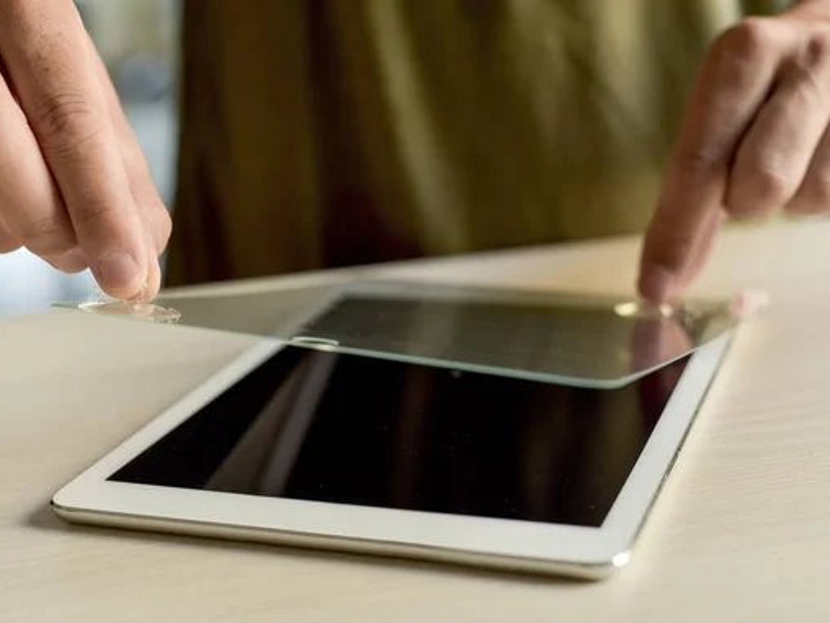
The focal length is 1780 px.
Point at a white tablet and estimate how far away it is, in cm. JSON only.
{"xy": [406, 460], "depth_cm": 41.7}
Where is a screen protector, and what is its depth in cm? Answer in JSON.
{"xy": [450, 324], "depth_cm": 50.1}
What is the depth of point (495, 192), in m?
0.679
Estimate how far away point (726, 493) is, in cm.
40.6
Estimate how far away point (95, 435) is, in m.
0.455
